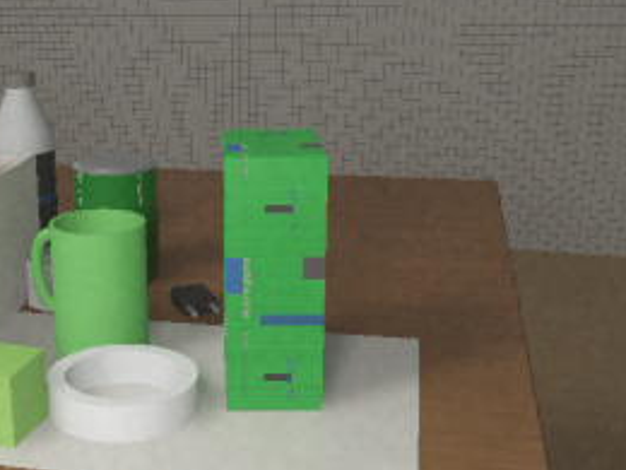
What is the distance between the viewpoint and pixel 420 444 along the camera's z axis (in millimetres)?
642

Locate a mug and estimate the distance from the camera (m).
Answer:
(95, 278), 0.706 m

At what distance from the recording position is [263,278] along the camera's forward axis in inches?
25.54

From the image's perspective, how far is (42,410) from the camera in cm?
64.4

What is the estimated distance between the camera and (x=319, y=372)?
67.0cm

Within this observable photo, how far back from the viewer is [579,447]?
7.150ft

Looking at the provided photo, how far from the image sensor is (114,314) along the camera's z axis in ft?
2.353
